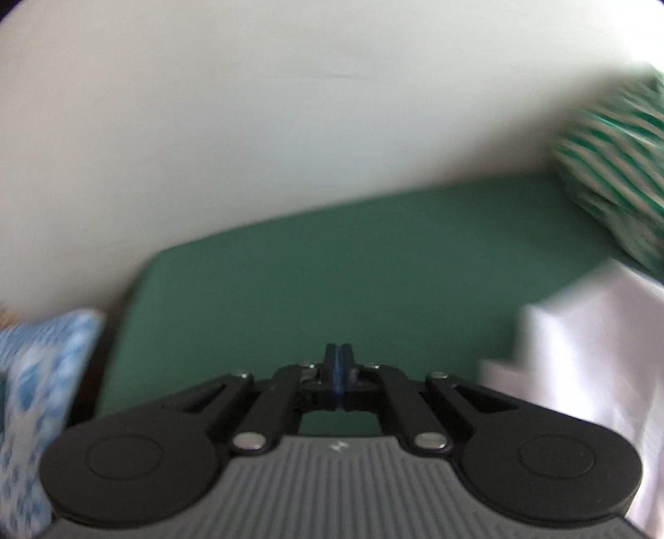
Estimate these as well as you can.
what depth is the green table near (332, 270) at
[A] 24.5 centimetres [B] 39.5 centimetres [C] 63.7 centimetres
A
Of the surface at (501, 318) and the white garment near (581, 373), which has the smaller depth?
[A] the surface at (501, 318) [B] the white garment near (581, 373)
B
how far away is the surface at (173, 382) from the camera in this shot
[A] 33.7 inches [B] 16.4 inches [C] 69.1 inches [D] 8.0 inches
D
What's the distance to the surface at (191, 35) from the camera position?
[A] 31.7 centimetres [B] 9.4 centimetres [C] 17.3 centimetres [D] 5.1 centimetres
C
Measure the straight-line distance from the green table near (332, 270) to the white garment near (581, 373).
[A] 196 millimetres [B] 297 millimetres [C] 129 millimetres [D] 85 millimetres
A
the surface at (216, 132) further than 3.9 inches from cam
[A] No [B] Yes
B
